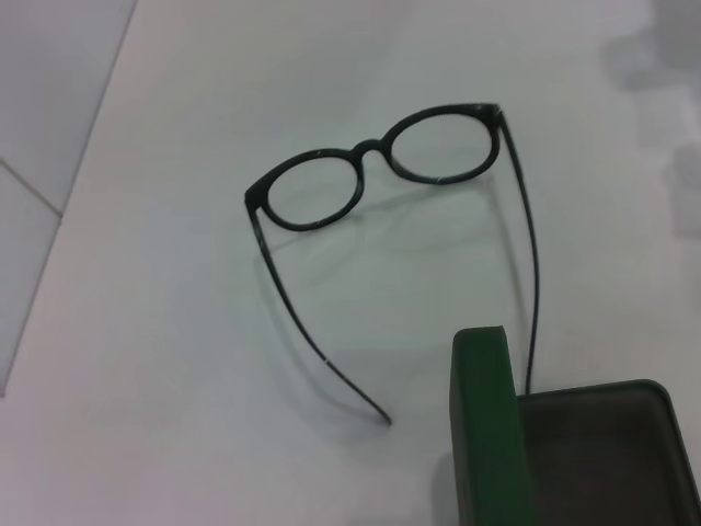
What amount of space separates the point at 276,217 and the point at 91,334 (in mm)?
136

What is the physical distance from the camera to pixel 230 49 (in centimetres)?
53.9

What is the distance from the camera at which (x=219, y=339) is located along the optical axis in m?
0.372

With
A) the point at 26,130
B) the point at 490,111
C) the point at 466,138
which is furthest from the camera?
the point at 26,130

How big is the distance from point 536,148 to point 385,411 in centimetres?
17.1

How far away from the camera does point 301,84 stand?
18.94 inches

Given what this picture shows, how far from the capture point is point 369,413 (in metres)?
0.315

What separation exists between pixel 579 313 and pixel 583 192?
7.3 centimetres

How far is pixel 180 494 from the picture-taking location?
0.325 m

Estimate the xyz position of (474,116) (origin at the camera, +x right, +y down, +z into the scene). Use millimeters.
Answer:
(66, -75, 335)

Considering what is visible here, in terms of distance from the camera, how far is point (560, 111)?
38.4cm

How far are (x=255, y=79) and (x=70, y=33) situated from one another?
15.8cm

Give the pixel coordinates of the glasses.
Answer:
(374,145)

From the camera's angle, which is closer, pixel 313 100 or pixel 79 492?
pixel 79 492

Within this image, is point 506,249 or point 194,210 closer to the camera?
point 506,249

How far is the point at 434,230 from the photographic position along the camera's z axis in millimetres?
364

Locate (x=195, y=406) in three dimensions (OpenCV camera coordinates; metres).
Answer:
(-0.077, 0.073, 0.352)

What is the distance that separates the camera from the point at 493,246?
346mm
